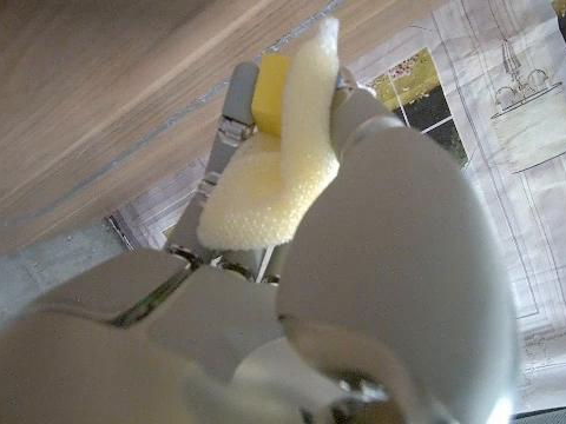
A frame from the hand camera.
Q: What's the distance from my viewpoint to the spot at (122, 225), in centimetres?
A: 77.7
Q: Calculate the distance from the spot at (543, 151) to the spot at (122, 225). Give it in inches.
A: 39.0
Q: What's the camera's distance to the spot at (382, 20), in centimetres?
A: 37.2
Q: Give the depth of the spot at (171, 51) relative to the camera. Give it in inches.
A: 8.3
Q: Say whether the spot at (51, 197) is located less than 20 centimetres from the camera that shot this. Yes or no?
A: no
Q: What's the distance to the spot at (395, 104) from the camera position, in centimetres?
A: 49.3
